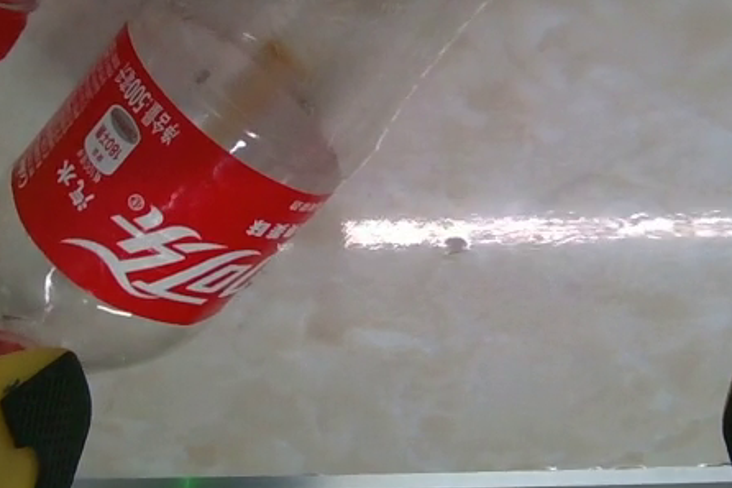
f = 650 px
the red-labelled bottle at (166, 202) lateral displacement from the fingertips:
48 mm left.
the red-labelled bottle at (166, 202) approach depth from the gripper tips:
42 mm.
